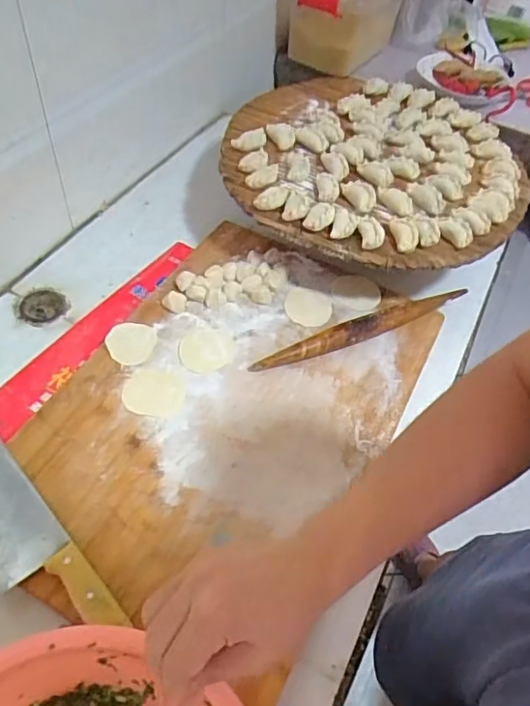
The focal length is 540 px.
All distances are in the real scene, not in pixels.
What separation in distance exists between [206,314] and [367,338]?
0.220 meters

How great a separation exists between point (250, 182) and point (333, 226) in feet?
0.485

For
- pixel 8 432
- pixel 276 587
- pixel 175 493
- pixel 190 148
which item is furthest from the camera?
pixel 190 148

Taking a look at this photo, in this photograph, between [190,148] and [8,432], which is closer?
[8,432]

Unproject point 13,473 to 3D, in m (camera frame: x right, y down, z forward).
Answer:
(-0.266, 0.127, 0.568)

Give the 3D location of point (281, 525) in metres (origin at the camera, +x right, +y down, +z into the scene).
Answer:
(0.018, 0.180, 0.562)

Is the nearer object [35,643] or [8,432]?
[35,643]

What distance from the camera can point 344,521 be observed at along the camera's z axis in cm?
33.3

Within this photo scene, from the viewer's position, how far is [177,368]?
671 millimetres

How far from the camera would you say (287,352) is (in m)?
0.684

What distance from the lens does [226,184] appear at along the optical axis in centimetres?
78.2

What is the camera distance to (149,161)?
4.467 ft

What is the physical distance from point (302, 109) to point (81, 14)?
0.415 metres

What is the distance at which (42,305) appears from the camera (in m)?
0.769

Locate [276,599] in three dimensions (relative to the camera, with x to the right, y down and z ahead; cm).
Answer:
(0.6, 14.2, 31.0)

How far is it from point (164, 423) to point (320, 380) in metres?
0.201

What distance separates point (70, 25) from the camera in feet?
3.078

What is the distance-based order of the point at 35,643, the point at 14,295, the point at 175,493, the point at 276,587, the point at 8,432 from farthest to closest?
the point at 14,295, the point at 8,432, the point at 175,493, the point at 35,643, the point at 276,587

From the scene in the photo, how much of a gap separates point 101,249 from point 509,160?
25.02 inches

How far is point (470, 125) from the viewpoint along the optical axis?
877 millimetres

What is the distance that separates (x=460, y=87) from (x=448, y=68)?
2.74 inches

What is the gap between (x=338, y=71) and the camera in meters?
1.253

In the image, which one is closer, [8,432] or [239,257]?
[8,432]
